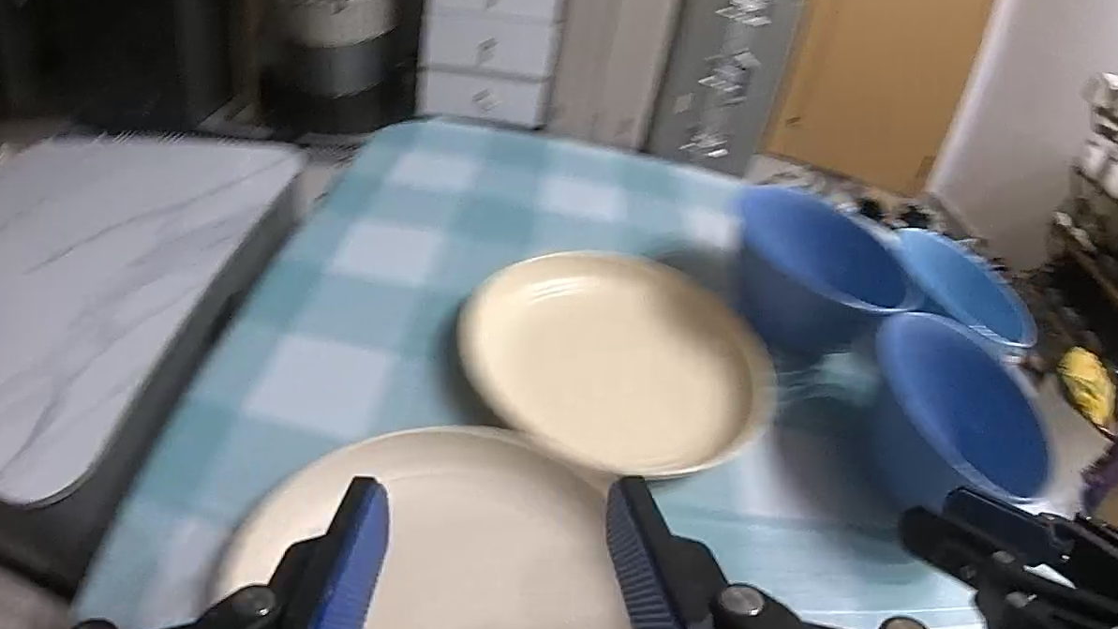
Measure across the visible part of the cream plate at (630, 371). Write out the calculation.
True span ≈ 19.7 cm
Edge pixels: (488, 280), (743, 443)
Apparent span = √((743 - 488)² + (443 - 280)²) = 303 px
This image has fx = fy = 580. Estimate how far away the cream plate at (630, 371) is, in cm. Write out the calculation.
Depth = focal length · true span / apparent span = 580 · 19.7 / 303 = 37.7 cm
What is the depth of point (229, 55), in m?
1.587
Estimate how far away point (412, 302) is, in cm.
40.4
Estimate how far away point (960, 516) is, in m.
0.167
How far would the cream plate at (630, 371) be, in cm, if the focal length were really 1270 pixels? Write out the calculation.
Depth = focal length · true span / apparent span = 1270 · 19.7 / 303 = 82.6 cm
